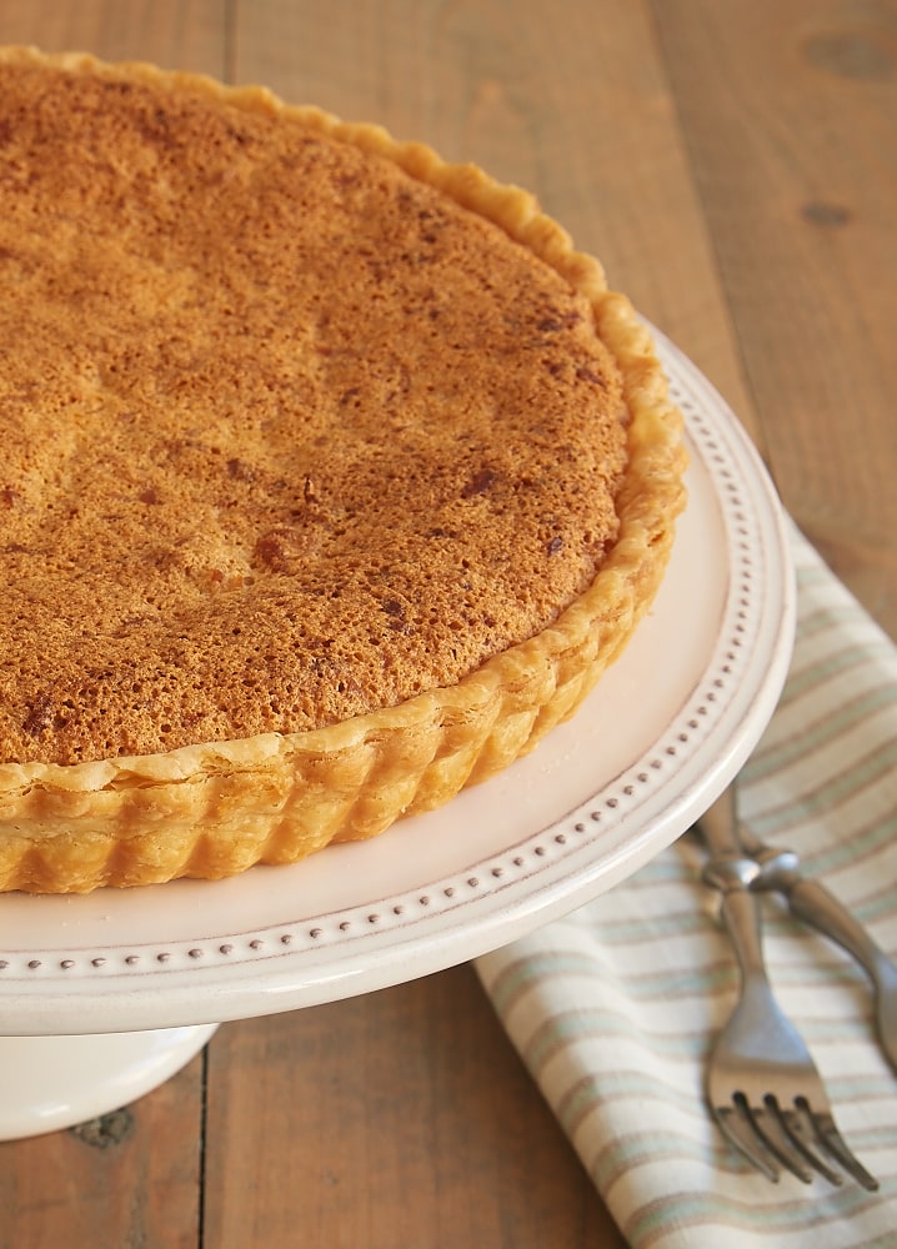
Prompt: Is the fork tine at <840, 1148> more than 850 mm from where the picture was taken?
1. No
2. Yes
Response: 1

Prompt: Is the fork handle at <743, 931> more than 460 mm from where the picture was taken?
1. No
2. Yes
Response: 2

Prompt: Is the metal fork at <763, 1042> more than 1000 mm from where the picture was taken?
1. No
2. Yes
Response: 1

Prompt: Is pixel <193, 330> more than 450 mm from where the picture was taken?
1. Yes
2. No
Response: 1

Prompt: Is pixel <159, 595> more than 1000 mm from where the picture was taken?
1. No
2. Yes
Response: 1

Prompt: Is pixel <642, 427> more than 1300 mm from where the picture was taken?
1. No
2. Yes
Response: 1

